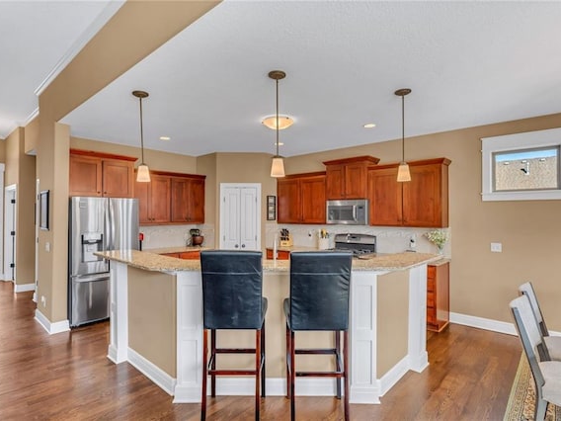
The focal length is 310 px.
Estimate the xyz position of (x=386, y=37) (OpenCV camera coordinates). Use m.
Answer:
(0.74, -1.21, 2.19)

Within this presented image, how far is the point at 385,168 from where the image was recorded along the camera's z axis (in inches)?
197

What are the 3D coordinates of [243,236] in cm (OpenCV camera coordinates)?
(-72, 51, 608)

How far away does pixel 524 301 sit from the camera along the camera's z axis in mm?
2330

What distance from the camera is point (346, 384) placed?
2.18 meters

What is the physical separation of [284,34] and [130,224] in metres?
3.72

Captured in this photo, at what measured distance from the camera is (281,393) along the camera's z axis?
2586 mm

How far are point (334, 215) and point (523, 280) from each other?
2.76 meters

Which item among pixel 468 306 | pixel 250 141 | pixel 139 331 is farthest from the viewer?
pixel 250 141

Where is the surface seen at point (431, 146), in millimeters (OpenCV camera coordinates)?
(2272, -962, 4761)

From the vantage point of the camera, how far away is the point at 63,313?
408cm

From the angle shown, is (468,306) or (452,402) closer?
(452,402)

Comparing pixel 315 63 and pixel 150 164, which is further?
pixel 150 164

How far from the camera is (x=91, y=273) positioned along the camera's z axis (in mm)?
4291

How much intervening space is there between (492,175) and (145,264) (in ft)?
14.4

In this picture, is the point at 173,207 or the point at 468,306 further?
the point at 173,207

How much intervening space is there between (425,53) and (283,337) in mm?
2520

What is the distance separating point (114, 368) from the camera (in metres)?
3.05

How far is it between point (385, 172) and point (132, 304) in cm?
398

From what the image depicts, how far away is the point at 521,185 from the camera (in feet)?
13.4

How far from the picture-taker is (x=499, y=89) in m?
3.11

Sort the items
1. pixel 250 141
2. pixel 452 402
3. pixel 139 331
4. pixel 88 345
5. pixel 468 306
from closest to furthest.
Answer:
pixel 452 402
pixel 139 331
pixel 88 345
pixel 468 306
pixel 250 141

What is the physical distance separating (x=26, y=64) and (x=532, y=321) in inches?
217
